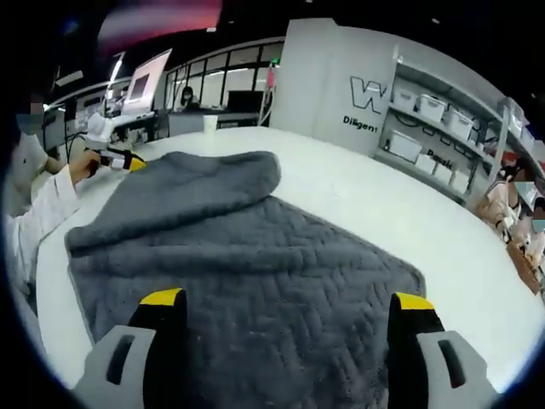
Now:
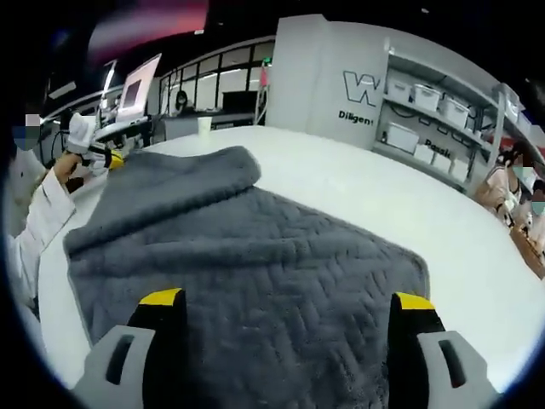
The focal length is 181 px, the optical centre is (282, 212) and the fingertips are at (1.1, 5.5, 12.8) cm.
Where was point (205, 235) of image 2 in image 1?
[212, 240]
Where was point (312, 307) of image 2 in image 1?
[317, 314]
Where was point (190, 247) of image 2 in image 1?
[198, 251]
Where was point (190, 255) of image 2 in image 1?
[198, 259]
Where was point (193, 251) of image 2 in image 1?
[202, 256]
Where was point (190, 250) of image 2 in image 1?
[198, 255]
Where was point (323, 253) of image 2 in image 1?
[328, 263]
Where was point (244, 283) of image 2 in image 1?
[253, 290]
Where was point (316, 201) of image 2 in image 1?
[321, 209]
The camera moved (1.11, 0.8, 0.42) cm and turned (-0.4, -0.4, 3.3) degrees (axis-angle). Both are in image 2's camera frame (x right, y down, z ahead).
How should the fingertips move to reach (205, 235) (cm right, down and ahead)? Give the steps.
Same point in image 1: (212, 240)
Lens distortion: too large to triangulate
Depth ≈ 19.4 cm
Right of the camera ≈ -8.8 cm
Down from the camera ≈ 2.6 cm
Offset = (right, down, depth) - fingertips = (-8.8, 2.6, 19.4) - (1.1, 5.5, 12.8) = (-9.9, -2.9, 6.6) cm
Between the fingers? no
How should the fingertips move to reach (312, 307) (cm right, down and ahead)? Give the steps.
Same point in image 1: (317, 314)
Lens distortion: too large to triangulate
Depth ≈ 13.6 cm
Right of the camera ≈ 2.6 cm
Down from the camera ≈ 8.0 cm
Offset = (right, down, depth) - fingertips = (2.6, 8.0, 13.6) - (1.1, 5.5, 12.8) = (1.5, 2.5, 0.8) cm
Between the fingers? no
